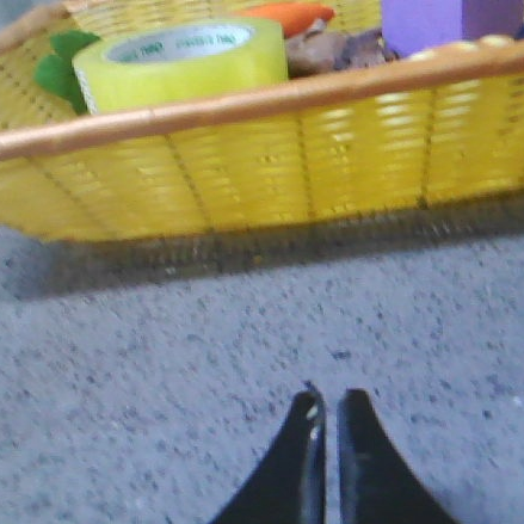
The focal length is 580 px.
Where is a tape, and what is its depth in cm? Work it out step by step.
Position in the image: (230, 54)
Opposite edges: (79, 81), (283, 44)
Apparent size = √((283 - 79)² + (81 - 44)²) = 207 px
True size ≈ 10.8 cm
Depth = focal length × true size / apparent size = 580 × 10.8 / 207 = 30.3 cm
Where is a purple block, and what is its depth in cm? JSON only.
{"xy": [417, 24], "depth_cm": 34.4}
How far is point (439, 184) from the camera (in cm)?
23.9
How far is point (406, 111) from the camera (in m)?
0.198
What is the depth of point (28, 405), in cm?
19.0
